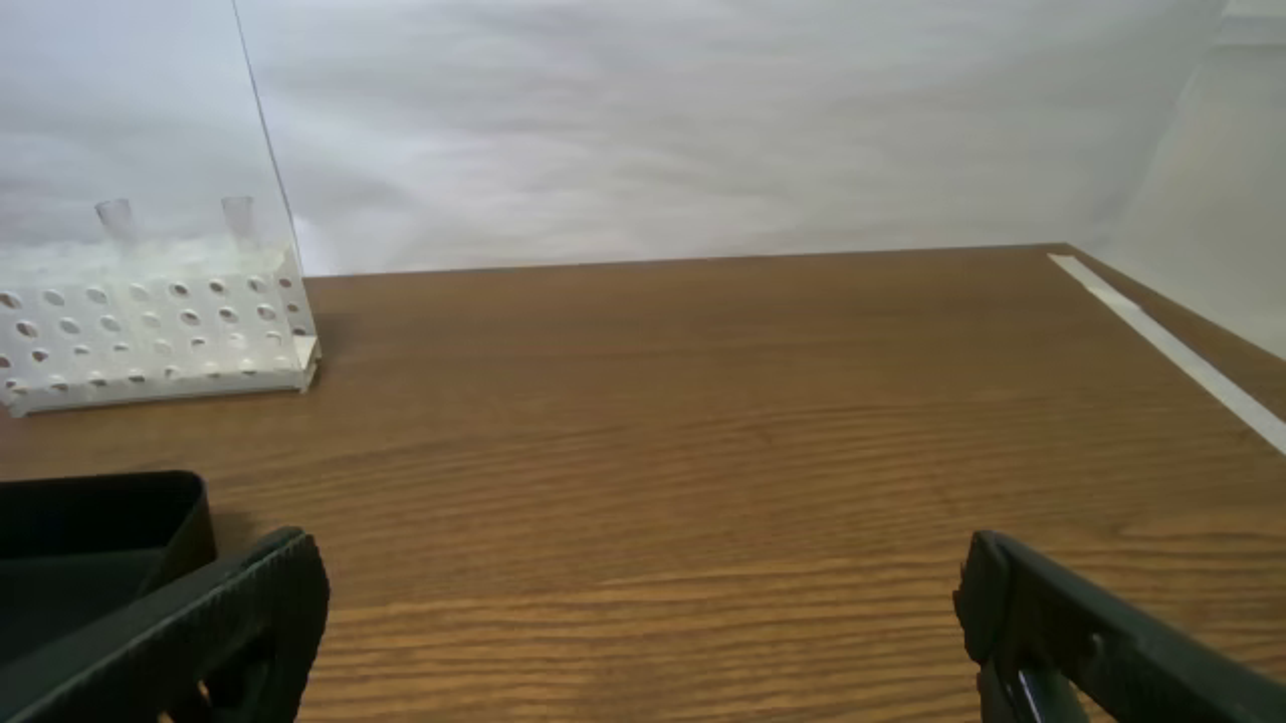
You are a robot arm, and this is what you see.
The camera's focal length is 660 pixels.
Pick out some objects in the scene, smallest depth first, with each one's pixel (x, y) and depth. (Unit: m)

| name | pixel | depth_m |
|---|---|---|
| black plastic bin | [75, 553] | 0.319 |
| white perforated basket | [121, 318] | 0.401 |

